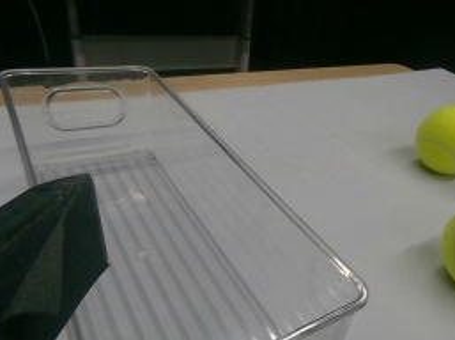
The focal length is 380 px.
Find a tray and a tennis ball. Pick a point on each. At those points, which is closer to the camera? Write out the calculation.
Tray: at (206, 328), depth ≈ 20.4 cm
Tennis ball: at (452, 130), depth ≈ 34.9 cm
Comparison: 20.4 < 34.9
Closer: tray
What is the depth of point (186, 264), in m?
0.239
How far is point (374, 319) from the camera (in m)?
0.228
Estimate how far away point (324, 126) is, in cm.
44.0
